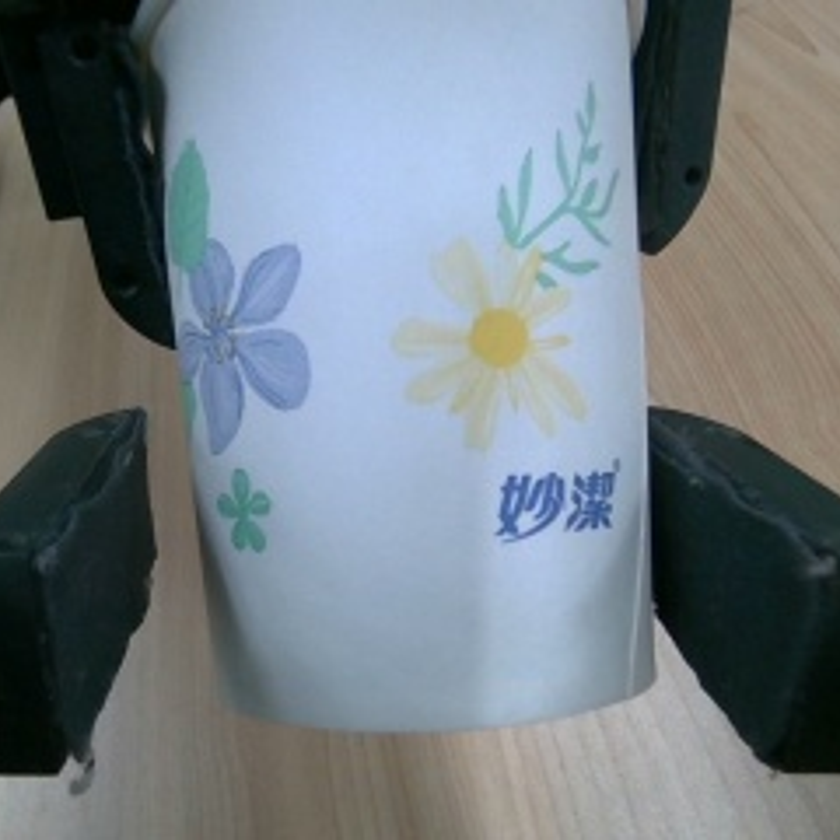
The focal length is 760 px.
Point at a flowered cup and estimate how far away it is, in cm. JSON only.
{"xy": [397, 131], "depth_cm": 7.6}
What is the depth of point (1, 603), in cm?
6.6
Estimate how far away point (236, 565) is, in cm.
8.5
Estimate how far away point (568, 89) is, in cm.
7.8
